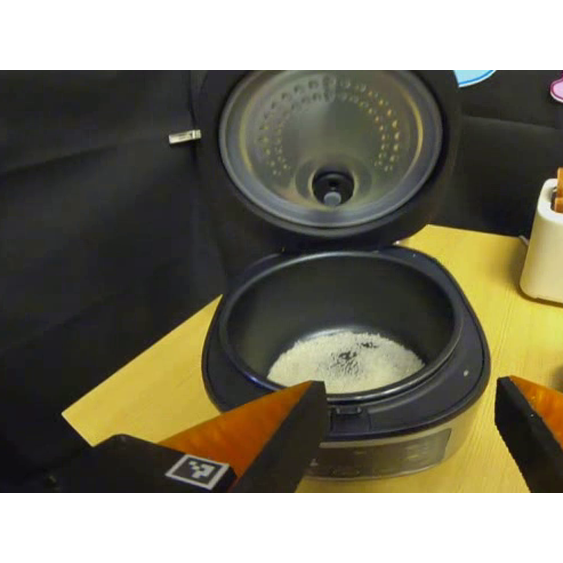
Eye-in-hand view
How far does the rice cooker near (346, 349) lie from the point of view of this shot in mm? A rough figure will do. 406
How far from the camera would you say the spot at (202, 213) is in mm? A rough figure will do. 1054
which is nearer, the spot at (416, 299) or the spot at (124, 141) spot at (416, 299)
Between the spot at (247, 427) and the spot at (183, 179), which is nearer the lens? spot at (247, 427)
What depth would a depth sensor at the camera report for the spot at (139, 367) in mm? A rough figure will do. 485
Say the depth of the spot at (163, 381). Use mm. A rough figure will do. 459
